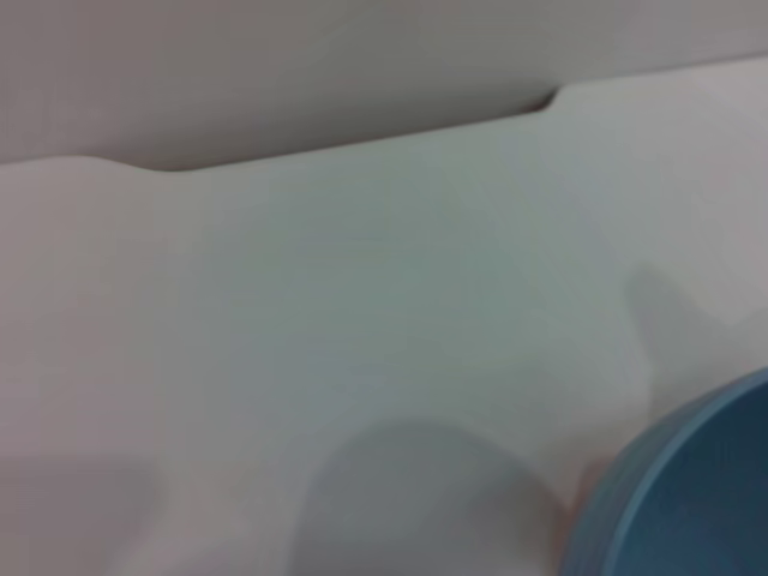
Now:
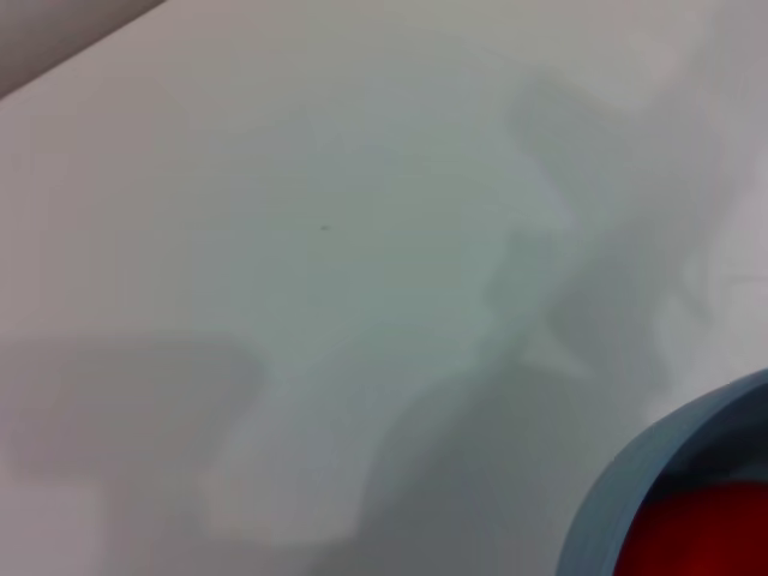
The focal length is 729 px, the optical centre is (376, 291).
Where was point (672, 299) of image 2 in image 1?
out of view
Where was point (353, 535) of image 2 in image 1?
[577, 469]
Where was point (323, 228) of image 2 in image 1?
[574, 283]
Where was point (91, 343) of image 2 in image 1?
[426, 291]
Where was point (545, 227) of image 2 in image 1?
[722, 340]
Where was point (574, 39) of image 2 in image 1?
[751, 235]
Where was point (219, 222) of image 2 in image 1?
[509, 254]
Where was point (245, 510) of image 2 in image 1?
[510, 424]
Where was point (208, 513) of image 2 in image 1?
[486, 416]
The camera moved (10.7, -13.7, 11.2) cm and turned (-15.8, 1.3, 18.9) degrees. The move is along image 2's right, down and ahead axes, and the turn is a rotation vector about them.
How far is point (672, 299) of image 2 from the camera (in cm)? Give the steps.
Match in image 1: out of view, so can't triangulate
Depth by eye ~ 33.7 cm
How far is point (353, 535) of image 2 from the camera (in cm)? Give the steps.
Match in image 1: (577, 469)
Lens distortion: small
Corrected for the turn = (577, 469) rotated by (15.8, -1.3, -18.9) degrees = (570, 198)
Shift in y = 198 - 535 = -337 px
Pixels from centre = 198 - 291 = -93 px
Depth = (focal length * move down - pixels from centre * move ahead) / shift = (729 * (-13.7) - (-93) * 11.2) / (-337) = (-9987.3 - (-1041.6)) / (-337) = -8945.7 / (-337) = 26.5 cm
